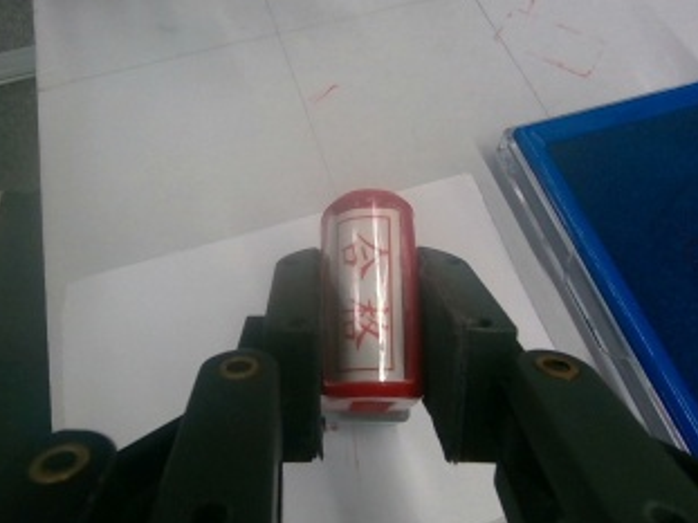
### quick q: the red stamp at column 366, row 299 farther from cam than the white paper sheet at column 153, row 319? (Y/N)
N

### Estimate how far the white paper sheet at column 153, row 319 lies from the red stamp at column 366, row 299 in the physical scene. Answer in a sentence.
The distance separating the red stamp at column 366, row 299 and the white paper sheet at column 153, row 319 is roughly 9.2 cm.

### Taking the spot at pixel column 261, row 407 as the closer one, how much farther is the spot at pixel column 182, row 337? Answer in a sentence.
Subtracting the depth of the spot at pixel column 261, row 407 from that of the spot at pixel column 182, row 337 gives 9.0 cm.

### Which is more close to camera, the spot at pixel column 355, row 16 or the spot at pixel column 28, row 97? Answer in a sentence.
In the comparison between the spot at pixel column 355, row 16 and the spot at pixel column 28, row 97, the closer to the camera is the spot at pixel column 355, row 16.

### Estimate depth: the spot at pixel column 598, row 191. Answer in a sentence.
Looking through the camera, the spot at pixel column 598, row 191 is about 16.5 cm away.

